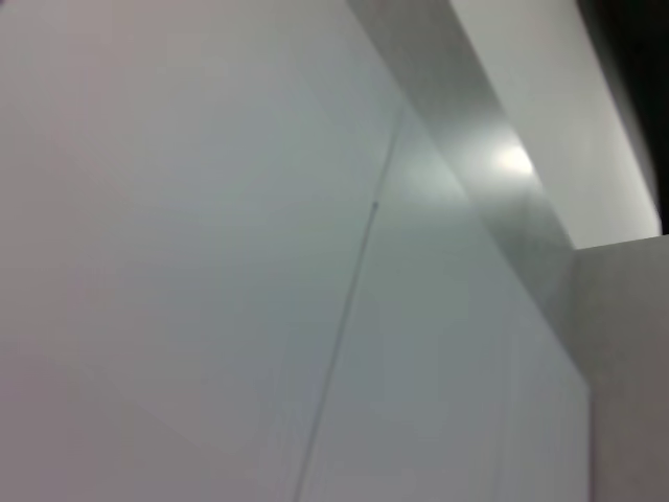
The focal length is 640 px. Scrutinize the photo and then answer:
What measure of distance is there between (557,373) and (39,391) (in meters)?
1.145

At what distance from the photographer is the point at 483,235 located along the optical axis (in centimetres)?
109.0

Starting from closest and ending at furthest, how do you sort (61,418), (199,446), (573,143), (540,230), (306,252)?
(61,418), (199,446), (306,252), (540,230), (573,143)

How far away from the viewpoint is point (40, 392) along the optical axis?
38.6cm

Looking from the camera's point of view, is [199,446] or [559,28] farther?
[559,28]

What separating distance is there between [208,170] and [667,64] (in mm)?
3183

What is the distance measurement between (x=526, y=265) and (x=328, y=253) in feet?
2.359

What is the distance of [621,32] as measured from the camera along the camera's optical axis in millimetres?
2923

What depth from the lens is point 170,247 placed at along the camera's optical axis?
0.492 meters

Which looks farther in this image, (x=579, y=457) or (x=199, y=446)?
(x=579, y=457)

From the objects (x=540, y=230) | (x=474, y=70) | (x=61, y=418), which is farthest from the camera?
(x=540, y=230)

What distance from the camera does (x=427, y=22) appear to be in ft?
3.407

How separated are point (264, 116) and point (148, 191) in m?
0.179

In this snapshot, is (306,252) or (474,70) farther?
(474,70)

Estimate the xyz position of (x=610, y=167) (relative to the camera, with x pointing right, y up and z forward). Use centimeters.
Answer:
(101.8, 31.0, 231.0)

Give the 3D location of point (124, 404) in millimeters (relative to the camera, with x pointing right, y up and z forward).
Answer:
(-137, -102, 435)

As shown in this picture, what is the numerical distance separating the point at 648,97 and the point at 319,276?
3.144 m

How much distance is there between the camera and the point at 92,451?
40.8cm

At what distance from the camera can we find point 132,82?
0.484 m

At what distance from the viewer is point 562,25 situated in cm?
203.8

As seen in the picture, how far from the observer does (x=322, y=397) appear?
62.4 cm

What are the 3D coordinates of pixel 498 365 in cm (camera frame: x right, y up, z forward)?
(27.5, -18.0, 103.2)

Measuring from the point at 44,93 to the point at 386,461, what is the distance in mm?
503
